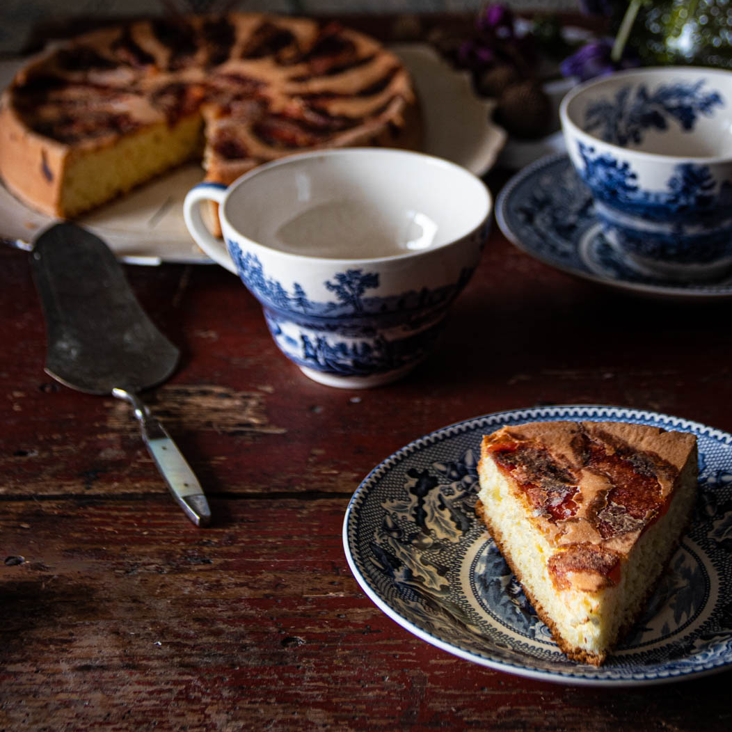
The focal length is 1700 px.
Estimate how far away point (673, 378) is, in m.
0.623
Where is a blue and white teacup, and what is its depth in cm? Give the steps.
Location: (349, 253)
Opposite edges: (192, 235), (474, 268)
Span in the image = sqrt((474 - 192)**2 + (268 - 235)**2) = 284 px
Real span ~ 10.4 cm
Distance = focal length * real span / span in the image = 1700 * 10.4 / 284 = 62.3 cm
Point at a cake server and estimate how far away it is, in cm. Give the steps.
Location: (109, 341)
Opposite edges: (49, 229), (204, 524)
Span in the image = sqrt((204 - 49)**2 + (524 - 229)**2) = 333 px
Real span ~ 12.7 cm
Distance = focal length * real span / span in the image = 1700 * 12.7 / 333 = 64.8 cm
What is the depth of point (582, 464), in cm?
52.8
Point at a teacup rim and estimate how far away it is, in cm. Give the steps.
Location: (343, 259)
Opposite edges: (218, 211), (491, 204)
Span in the image = sqrt((491 - 218)**2 + (211 - 204)**2) = 273 px
Real span ~ 9.4 cm
Distance = focal length * real span / span in the image = 1700 * 9.4 / 273 = 58.5 cm
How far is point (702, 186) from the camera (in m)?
0.647
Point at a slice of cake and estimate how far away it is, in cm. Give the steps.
Location: (587, 520)
Opposite edges: (585, 422), (590, 662)
Span in the image = sqrt((590 - 585)**2 + (662 - 422)**2) = 240 px
Real span ~ 7.3 cm
Distance = focal length * real span / span in the image = 1700 * 7.3 / 240 = 51.7 cm
